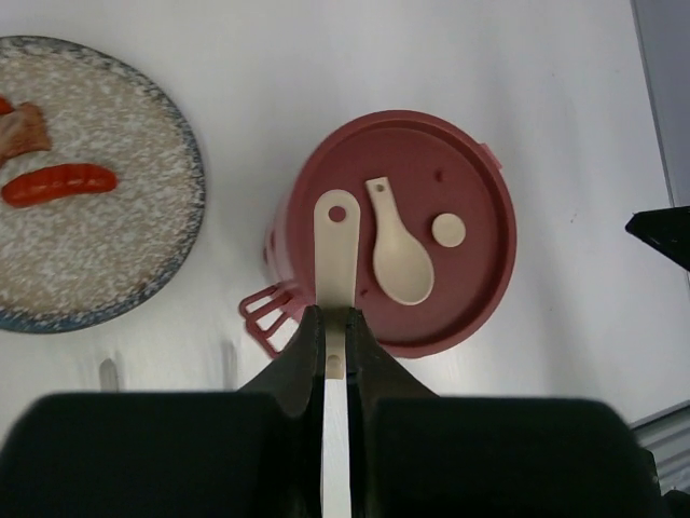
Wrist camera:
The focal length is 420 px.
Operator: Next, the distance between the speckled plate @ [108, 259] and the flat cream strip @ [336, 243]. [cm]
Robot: 35.2 cm
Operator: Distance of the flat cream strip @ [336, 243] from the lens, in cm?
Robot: 13.8 cm
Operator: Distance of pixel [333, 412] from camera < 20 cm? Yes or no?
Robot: yes
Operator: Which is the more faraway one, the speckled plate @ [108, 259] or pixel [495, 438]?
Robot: the speckled plate @ [108, 259]
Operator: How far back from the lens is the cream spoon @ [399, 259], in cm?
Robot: 24.3 cm
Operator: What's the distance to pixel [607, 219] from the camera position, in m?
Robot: 0.578 m
